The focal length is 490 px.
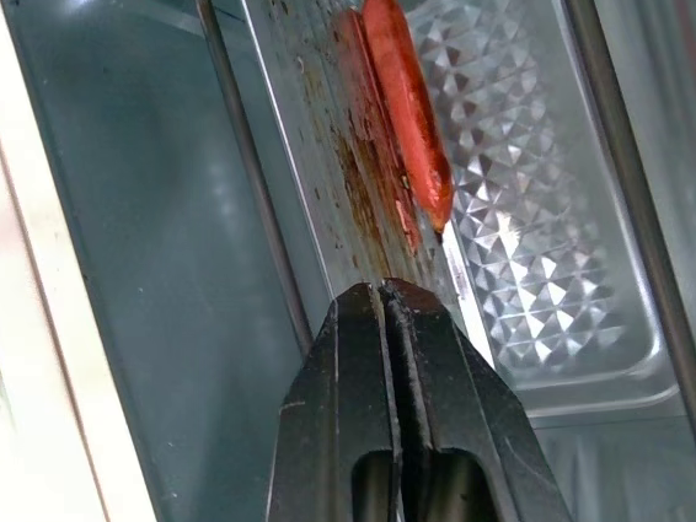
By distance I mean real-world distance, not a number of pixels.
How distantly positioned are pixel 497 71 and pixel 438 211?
0.326 feet

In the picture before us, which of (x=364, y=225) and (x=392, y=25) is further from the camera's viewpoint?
(x=392, y=25)

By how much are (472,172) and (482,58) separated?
0.06 meters

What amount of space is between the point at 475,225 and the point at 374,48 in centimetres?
11.7

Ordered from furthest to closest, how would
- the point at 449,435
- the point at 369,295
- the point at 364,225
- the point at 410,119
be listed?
the point at 410,119, the point at 364,225, the point at 369,295, the point at 449,435

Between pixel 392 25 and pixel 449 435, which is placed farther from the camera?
pixel 392 25

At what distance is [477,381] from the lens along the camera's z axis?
6.7 cm

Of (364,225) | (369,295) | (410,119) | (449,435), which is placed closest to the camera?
(449,435)

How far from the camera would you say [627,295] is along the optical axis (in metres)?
0.27

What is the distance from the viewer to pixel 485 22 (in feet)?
0.89

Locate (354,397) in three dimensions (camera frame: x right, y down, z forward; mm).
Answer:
(1, 18, 64)

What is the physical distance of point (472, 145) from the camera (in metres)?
0.28

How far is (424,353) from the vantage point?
70mm

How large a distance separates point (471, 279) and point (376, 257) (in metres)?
0.14

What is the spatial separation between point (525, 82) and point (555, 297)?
122 mm

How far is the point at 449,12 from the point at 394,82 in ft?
0.28

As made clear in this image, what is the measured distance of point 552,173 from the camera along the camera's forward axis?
27.1 centimetres

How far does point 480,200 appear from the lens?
285 millimetres

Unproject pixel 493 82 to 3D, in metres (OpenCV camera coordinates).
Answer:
(0.082, -0.101, 0.275)

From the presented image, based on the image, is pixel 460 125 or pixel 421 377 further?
pixel 460 125

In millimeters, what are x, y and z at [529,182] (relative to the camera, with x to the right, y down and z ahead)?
(102, -44, 276)

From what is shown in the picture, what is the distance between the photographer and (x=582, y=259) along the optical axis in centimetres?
27.1

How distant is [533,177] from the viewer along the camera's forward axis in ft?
0.90
